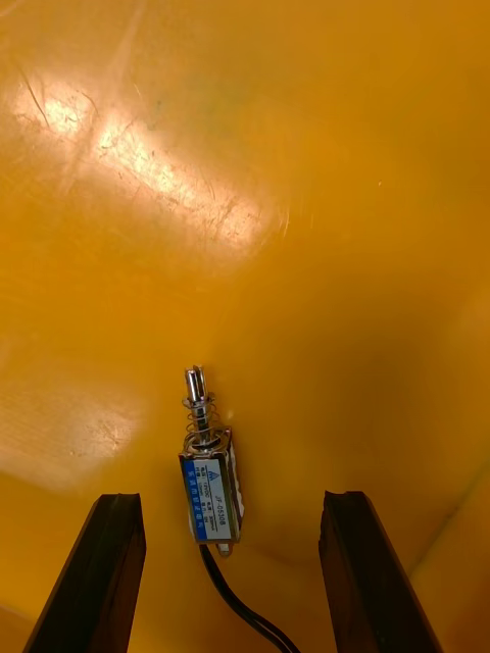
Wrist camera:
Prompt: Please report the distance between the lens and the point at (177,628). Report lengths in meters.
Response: 0.141

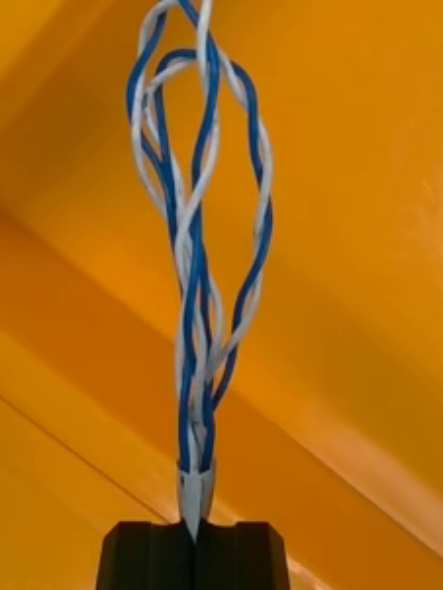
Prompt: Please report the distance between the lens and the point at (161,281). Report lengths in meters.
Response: 0.273

